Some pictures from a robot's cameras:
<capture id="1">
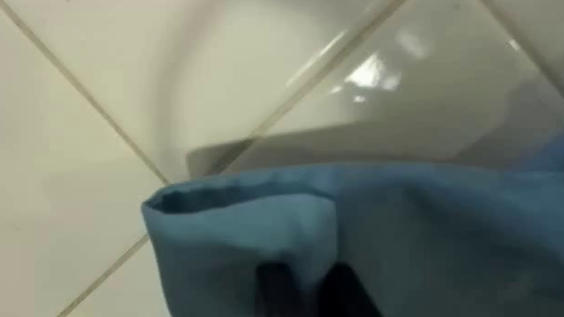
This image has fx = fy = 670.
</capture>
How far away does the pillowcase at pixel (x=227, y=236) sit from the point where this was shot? around 0.166 metres
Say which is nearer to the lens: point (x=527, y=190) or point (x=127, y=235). point (x=527, y=190)
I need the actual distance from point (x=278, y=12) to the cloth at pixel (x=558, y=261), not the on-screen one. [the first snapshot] around 0.106 metres
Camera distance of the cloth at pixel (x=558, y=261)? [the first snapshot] around 0.171 metres
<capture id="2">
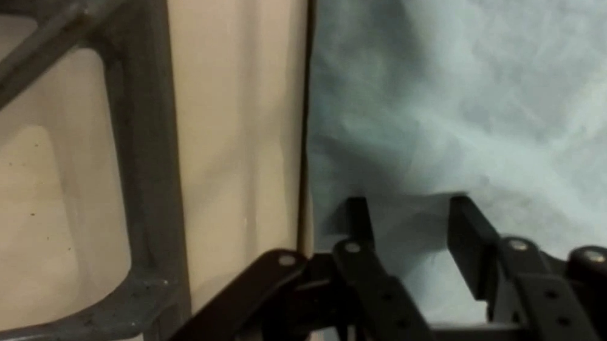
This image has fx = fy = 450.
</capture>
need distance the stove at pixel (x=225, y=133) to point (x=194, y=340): around 0.082 metres
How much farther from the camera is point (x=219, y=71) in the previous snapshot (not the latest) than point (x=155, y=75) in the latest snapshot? 0.081 metres
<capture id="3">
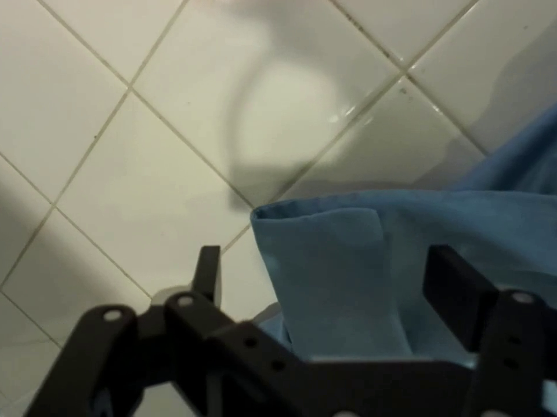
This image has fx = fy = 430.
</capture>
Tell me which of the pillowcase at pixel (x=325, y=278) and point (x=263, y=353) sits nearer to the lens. point (x=263, y=353)
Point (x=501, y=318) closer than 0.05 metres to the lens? no
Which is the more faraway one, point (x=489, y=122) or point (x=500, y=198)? point (x=489, y=122)
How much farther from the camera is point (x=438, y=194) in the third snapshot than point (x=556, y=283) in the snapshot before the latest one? 0.082 metres
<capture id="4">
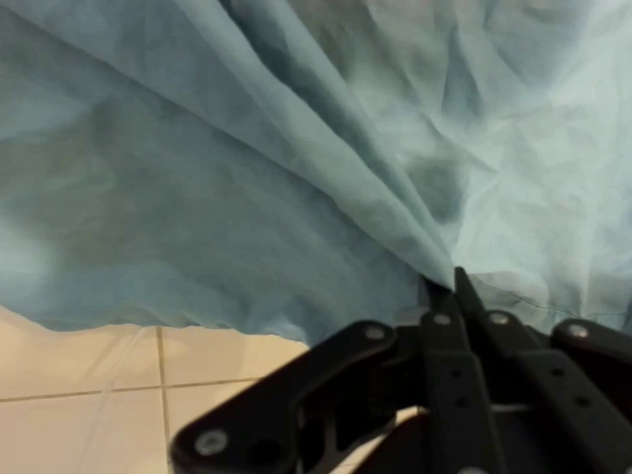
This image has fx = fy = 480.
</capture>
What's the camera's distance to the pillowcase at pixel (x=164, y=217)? around 0.232 metres
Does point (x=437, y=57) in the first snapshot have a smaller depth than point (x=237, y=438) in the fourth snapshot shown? no
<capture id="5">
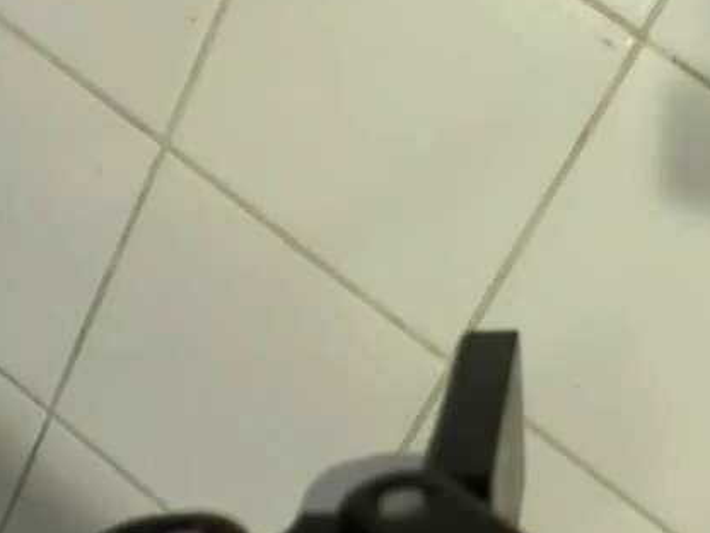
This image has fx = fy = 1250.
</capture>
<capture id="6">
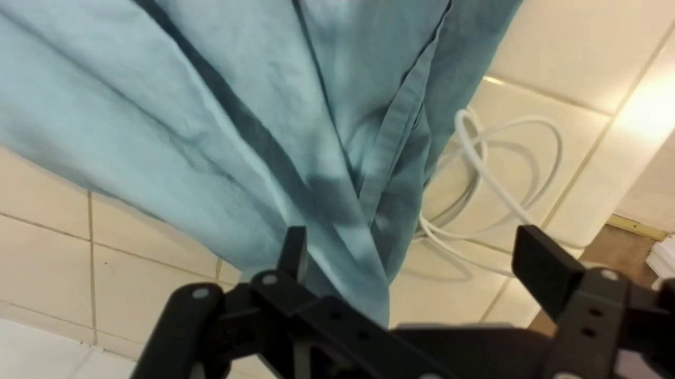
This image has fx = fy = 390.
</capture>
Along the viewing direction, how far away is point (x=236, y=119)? around 0.234 metres
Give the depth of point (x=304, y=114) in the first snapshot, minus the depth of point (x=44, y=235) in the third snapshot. -0.089 metres
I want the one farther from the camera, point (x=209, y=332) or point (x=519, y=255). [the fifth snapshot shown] point (x=209, y=332)
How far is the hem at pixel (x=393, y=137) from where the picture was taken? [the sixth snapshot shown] around 0.227 metres
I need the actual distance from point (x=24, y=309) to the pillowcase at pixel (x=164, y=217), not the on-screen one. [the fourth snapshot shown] around 0.086 metres
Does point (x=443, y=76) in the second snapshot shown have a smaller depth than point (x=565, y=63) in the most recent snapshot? yes
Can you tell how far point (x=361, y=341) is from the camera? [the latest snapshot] around 0.083 metres
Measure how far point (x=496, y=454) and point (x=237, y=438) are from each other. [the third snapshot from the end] around 0.045 metres
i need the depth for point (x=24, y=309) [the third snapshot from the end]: around 0.250 metres
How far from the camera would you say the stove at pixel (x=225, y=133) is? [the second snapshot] around 0.158 metres
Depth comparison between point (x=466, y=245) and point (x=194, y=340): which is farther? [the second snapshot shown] point (x=466, y=245)
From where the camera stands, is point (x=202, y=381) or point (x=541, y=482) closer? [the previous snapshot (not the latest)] point (x=541, y=482)
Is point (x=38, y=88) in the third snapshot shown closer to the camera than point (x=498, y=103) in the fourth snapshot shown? no
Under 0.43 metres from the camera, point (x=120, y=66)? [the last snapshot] yes
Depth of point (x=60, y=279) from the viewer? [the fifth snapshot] around 0.434 metres
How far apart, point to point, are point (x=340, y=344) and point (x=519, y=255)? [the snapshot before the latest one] around 0.068 metres
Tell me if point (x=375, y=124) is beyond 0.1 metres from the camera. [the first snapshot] yes
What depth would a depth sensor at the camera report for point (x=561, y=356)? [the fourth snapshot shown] around 0.098 metres
